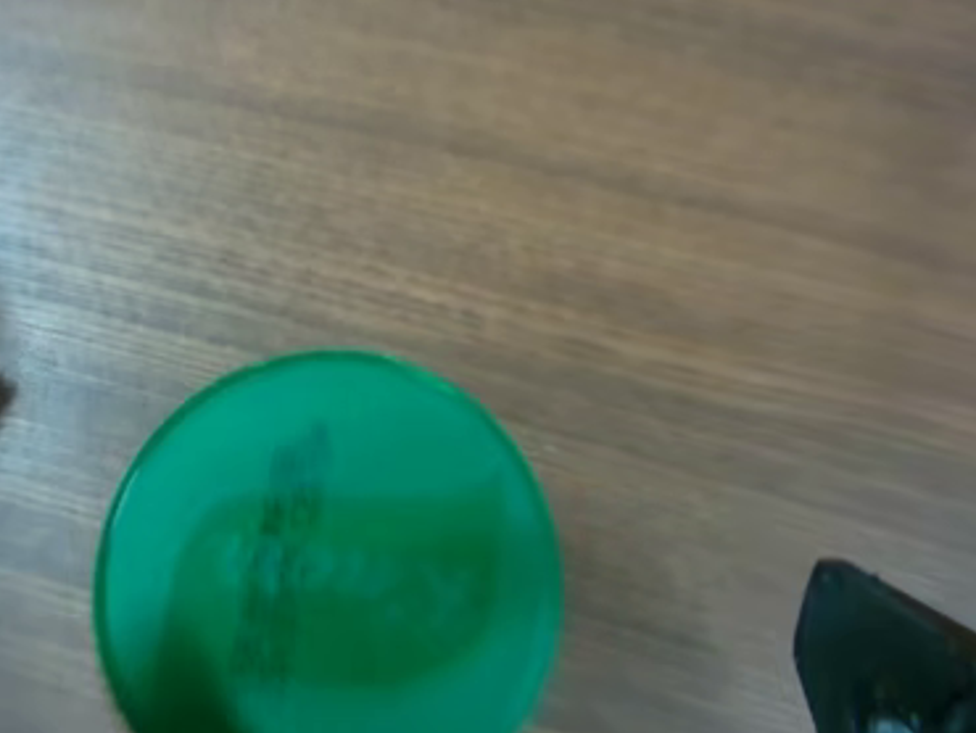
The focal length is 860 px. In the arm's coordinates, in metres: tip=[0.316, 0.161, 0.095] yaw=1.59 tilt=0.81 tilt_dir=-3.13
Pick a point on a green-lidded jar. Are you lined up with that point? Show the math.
Green-lidded jar: pixel (328, 607)
Where the gripper would land, going straight down: (383, 605)
Offset right in the image: about -0.007 m
Offset up in the image: about -0.001 m
Image right, in the arm's axes = (cos(yaw), sin(yaw)) = (cos(1.59), sin(1.59)) = (-0.019, 1.000)
Image up, in the arm's axes = (-sin(yaw), cos(yaw)) = (-1.000, -0.019)
Move = offset right * image right + offset up * image up = -0.007 * (-0.019, 1.000) + (-0.001) * (-1.000, -0.019) = (0.001, -0.007) m
Target = tip + move = (0.316, 0.161) + (0.001, -0.007) = (0.317, 0.154) m
Distance to move = sqrt(0.001^2 + (-0.007)^2) = 0.007 m
Lined up (within 0.02 m)? 0.007 < 0.02, so yes
